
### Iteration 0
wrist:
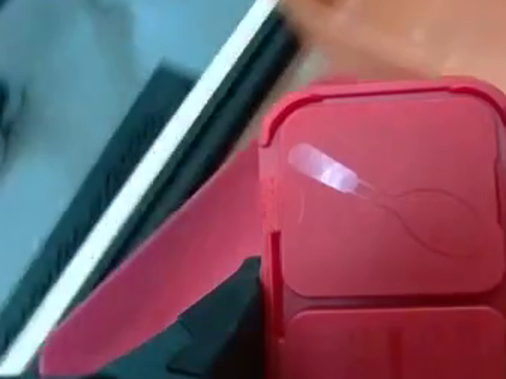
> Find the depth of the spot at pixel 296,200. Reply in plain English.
From where the picture was taken, the spot at pixel 296,200 is about 9.1 cm away.
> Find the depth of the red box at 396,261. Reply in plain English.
The distance from the camera to the red box at 396,261 comes out to 8.5 cm.
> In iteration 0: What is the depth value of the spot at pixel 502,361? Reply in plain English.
From the look of it, the spot at pixel 502,361 is 7.6 cm from the camera.
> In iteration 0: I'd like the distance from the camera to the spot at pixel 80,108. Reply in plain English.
The spot at pixel 80,108 is at a depth of 124.6 cm.

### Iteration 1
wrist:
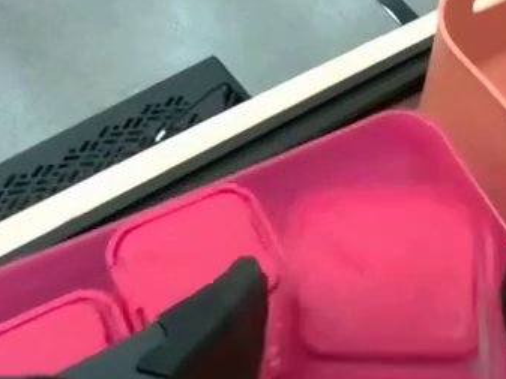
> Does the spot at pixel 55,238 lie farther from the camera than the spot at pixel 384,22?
No.
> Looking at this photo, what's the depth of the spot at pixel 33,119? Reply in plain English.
The camera is separated from the spot at pixel 33,119 by 128.0 cm.
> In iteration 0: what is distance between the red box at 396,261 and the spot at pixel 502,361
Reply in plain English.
The actual distance between the red box at 396,261 and the spot at pixel 502,361 is close to 2.5 cm.
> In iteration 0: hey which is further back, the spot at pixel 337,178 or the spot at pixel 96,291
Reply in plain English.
As for the spot at pixel 337,178 and the spot at pixel 96,291, the farther away is the spot at pixel 96,291.

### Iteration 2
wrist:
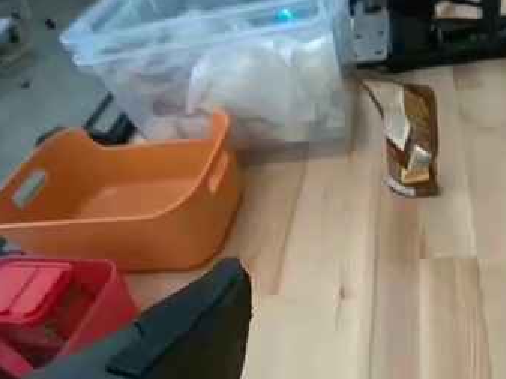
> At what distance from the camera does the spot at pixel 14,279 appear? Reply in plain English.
The distance from the camera to the spot at pixel 14,279 is 35.1 cm.

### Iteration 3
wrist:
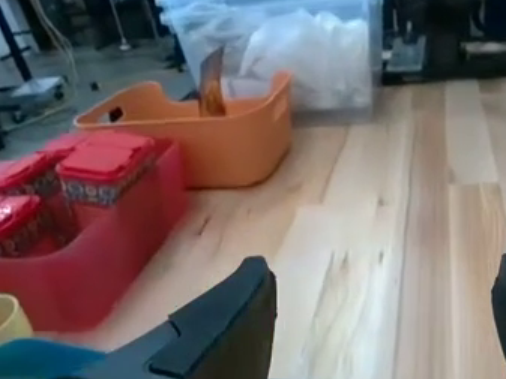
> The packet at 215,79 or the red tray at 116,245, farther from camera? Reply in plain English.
Out of the packet at 215,79 and the red tray at 116,245, the one further from the camera is the packet.
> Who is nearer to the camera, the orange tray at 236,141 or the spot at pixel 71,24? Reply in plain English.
Between the orange tray at 236,141 and the spot at pixel 71,24, the one closer to the camera is the orange tray at 236,141.
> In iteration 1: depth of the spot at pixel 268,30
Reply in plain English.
The spot at pixel 268,30 appears at a camera distance of 140.5 cm.
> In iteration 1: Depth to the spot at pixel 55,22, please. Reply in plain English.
The distance between the lens and the spot at pixel 55,22 is 141.7 cm.
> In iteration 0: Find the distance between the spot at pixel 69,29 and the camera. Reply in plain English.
The spot at pixel 69,29 has a depth from the camera of 133.1 cm.
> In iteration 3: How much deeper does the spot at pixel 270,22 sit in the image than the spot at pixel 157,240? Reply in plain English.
From the camera, the spot at pixel 270,22 is more distant than the spot at pixel 157,240 by 11.4 cm.
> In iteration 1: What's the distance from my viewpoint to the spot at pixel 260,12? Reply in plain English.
The camera is separated from the spot at pixel 260,12 by 143.4 cm.
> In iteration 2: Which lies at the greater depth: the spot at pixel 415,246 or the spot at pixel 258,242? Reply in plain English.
Looking at the spot at pixel 415,246 and the spot at pixel 258,242, the one further back is the spot at pixel 258,242.
